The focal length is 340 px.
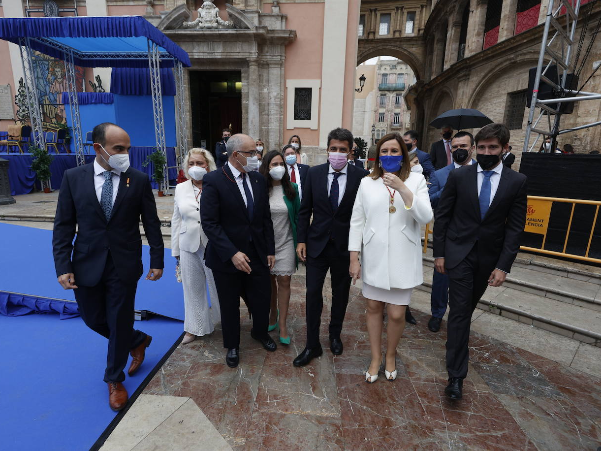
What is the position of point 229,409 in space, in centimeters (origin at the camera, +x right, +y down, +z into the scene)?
(-50, 129, 236)

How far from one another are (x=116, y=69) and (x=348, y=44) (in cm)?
851

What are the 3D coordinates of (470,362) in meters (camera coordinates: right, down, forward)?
(1.51, 1.22, 3.05)

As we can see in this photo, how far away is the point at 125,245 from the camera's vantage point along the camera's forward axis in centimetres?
233

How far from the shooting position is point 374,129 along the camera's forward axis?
53.8 meters

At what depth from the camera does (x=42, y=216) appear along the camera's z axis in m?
7.00

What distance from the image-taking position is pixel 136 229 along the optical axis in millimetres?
2461

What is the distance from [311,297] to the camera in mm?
2877

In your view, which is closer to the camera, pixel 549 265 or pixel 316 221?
pixel 316 221

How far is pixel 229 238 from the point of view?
2.71 meters

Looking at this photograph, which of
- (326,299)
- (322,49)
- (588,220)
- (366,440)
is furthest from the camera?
(322,49)

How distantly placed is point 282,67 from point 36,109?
26.1 feet

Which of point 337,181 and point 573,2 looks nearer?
point 337,181

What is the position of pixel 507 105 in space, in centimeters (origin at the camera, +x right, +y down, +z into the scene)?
(933, -541, 1551)

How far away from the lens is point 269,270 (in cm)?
299

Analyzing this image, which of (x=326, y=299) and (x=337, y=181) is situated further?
(x=326, y=299)

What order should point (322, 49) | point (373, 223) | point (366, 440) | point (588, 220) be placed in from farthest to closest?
1. point (322, 49)
2. point (588, 220)
3. point (373, 223)
4. point (366, 440)

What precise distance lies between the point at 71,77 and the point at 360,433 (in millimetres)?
13359

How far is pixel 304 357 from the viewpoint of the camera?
9.51 ft

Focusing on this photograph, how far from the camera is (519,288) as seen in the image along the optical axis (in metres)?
4.48

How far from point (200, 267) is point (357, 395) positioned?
173 cm

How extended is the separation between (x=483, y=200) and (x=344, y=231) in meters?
1.04

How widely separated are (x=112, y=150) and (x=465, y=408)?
3053 mm
